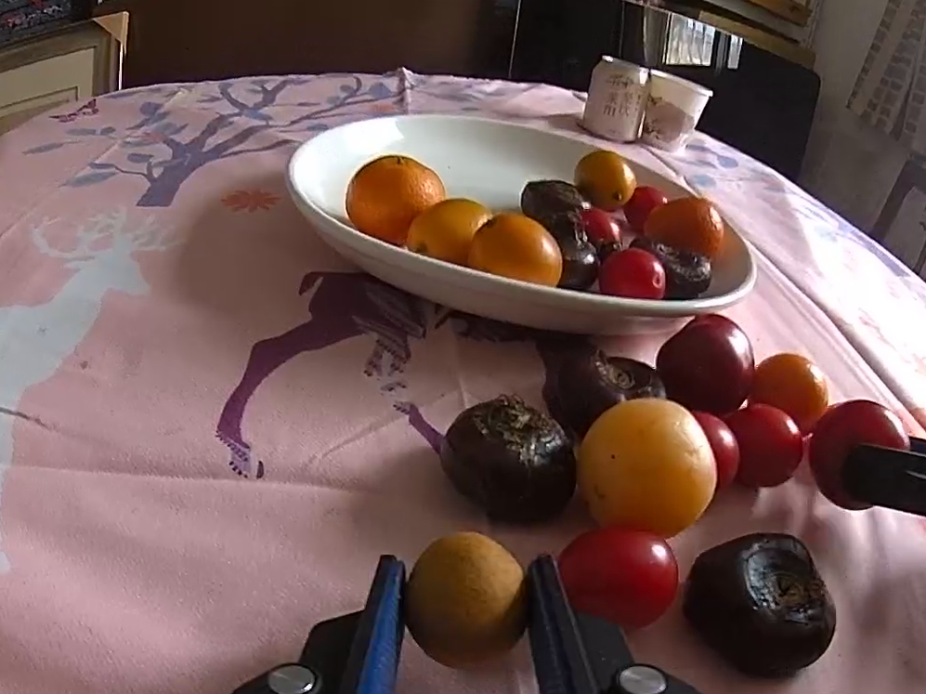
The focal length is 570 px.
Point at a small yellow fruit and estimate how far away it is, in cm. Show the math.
Pixel: (463, 595)
Endpoints: (464, 532), (464, 666)
Apparent size = 666 - 532 = 134 px
Physical size ≈ 2.8 cm
Depth = focal length * physical size / apparent size = 570 * 2.8 / 134 = 11.9 cm
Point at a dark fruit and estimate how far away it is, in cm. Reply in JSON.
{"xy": [758, 599], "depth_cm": 13.1}
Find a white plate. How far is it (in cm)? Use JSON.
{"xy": [484, 159], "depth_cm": 36.9}
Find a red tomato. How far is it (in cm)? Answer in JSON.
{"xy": [619, 574], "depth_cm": 13.2}
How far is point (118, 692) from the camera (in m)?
0.106
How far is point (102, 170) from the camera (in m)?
0.326
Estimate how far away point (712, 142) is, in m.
0.614
